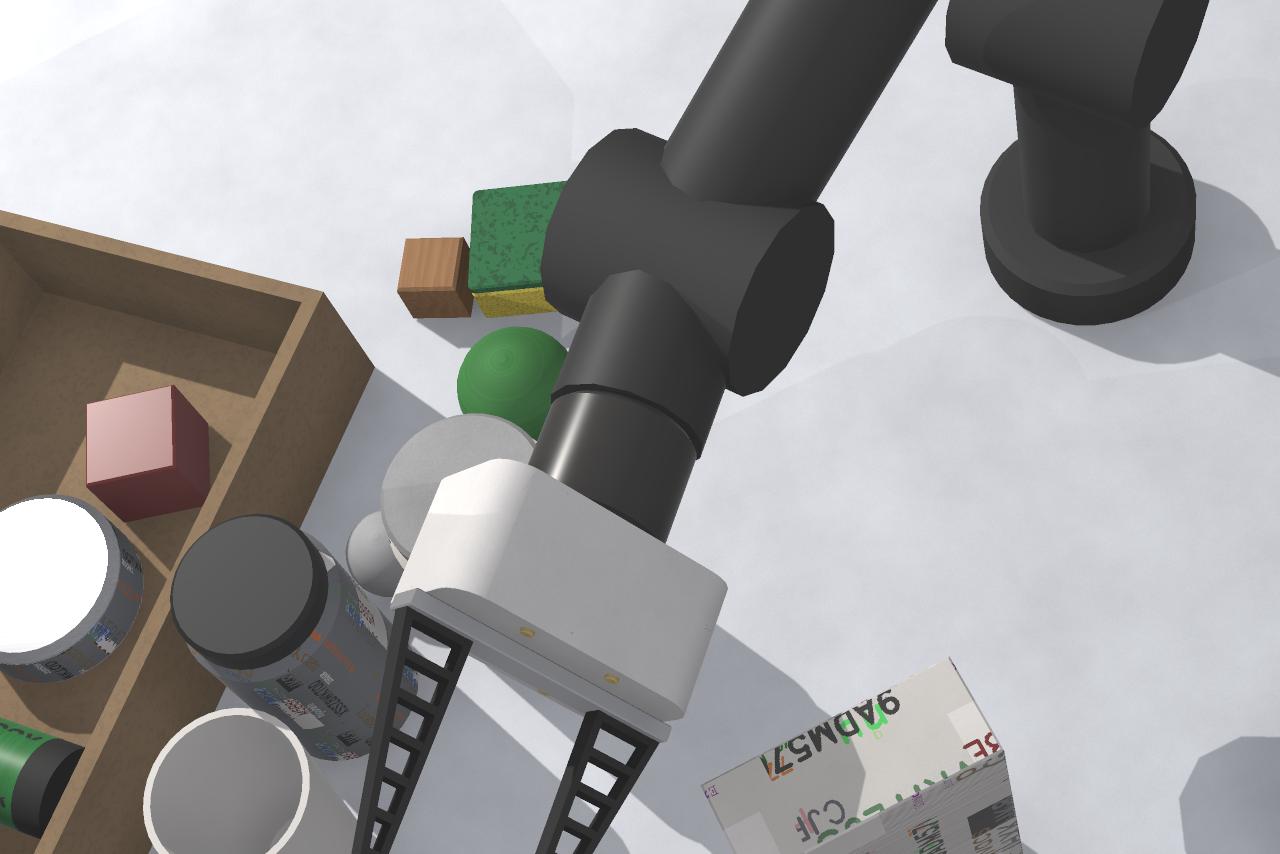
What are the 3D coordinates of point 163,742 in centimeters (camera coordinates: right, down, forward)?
(-21.1, 14.0, 93.4)

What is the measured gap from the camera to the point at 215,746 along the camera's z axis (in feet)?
2.845

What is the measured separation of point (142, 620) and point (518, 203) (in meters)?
0.267

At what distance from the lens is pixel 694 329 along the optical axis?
0.721 meters

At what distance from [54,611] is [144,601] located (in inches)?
1.85

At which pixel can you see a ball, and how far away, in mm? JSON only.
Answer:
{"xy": [511, 376], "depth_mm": 951}

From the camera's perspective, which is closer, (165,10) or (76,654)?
(76,654)

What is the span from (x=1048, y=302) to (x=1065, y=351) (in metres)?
0.026

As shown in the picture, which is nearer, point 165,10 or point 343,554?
point 343,554

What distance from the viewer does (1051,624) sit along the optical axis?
2.970 ft

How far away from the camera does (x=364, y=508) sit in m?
1.001

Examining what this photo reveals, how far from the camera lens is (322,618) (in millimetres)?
849

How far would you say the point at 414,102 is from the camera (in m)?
1.101

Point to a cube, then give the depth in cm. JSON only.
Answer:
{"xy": [147, 453], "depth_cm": 98.3}

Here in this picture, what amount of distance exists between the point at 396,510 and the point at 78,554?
0.200 m

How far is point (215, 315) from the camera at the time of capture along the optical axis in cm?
102.8

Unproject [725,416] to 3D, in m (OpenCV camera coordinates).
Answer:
(0.040, -0.005, 0.982)

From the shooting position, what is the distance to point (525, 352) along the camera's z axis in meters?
0.956

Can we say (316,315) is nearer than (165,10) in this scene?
Yes
